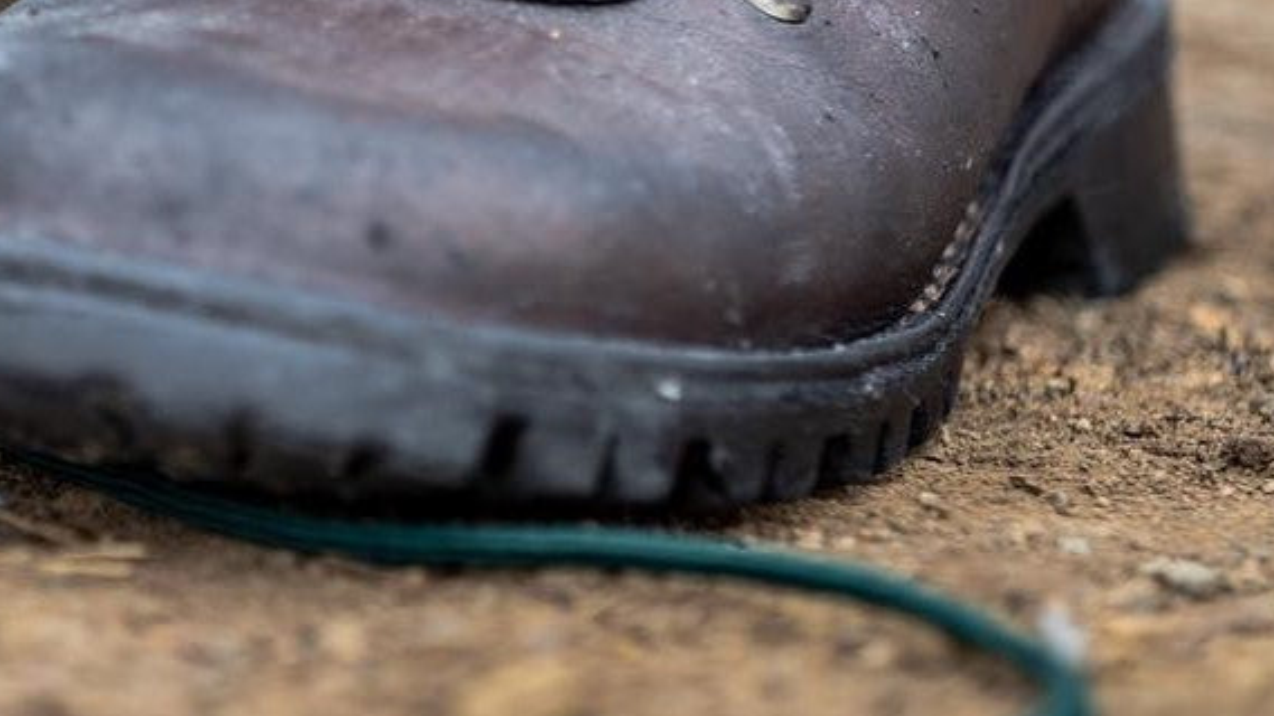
Camera-wise, the black outsole located at (473, 379) or the boot heel located at (1109, 204), which is closer?
black outsole
